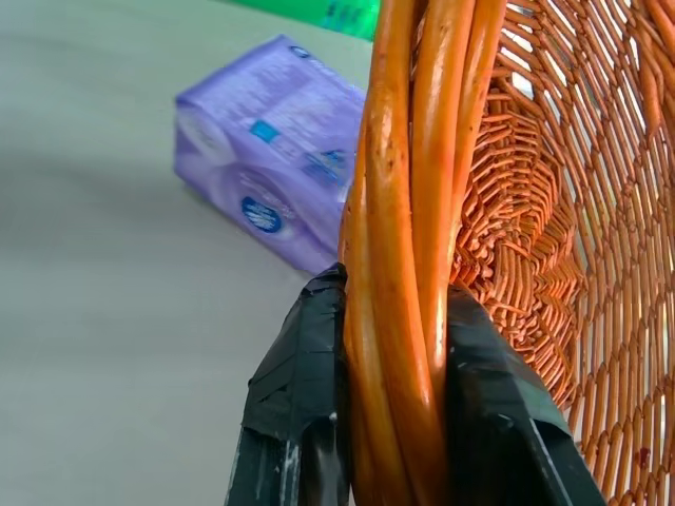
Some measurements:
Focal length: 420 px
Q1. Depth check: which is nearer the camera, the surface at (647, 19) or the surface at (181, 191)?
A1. the surface at (647, 19)

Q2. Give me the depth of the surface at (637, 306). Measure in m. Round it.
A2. 0.18 m

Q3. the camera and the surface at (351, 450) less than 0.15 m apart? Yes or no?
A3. yes

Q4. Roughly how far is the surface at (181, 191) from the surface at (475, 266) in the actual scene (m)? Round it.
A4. 0.17 m

